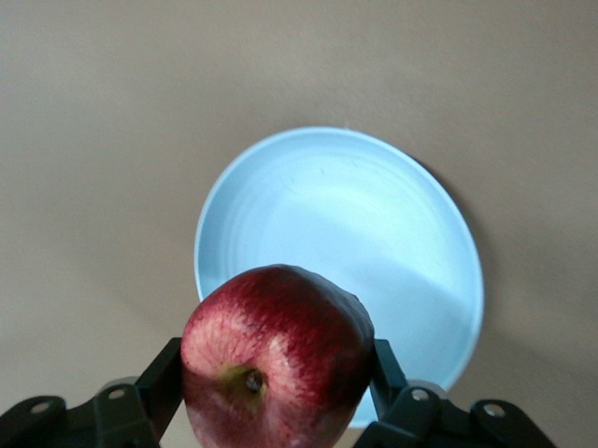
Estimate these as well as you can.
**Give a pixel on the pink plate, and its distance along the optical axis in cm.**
No pink plate in view, so I can't say.

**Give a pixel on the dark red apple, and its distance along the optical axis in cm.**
(275,335), 11.5 cm

